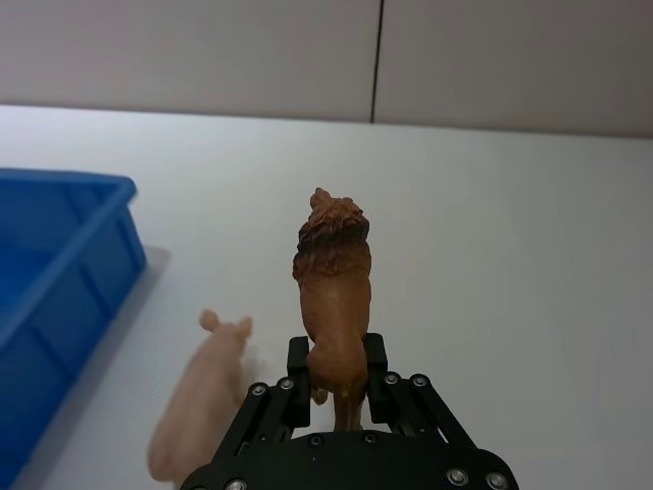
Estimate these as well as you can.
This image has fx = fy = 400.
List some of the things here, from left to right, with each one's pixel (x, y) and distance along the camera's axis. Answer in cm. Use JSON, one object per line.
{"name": "blue plastic bin", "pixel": [71, 251], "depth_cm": 22.5}
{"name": "pink pig figurine", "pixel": [208, 394], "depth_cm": 18.5}

